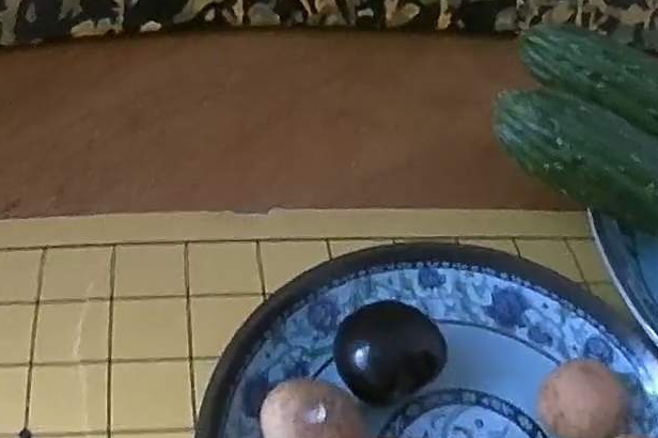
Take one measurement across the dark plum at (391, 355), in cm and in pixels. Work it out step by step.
True size ≈ 2.7 cm
Edges: (357, 308), (418, 392)
Size in the image = √((418 - 357)² + (392 - 308)²) = 104 px
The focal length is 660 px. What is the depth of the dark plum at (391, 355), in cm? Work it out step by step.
Distance = focal length · true size / size in the image = 660 · 2.7 / 104 = 17.1 cm
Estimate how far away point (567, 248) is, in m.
0.239
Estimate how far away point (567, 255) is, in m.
0.237
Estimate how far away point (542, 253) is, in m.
0.235
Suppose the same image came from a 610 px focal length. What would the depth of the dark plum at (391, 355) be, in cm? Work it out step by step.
Distance = focal length · true size / size in the image = 610 · 2.7 / 104 = 15.8 cm
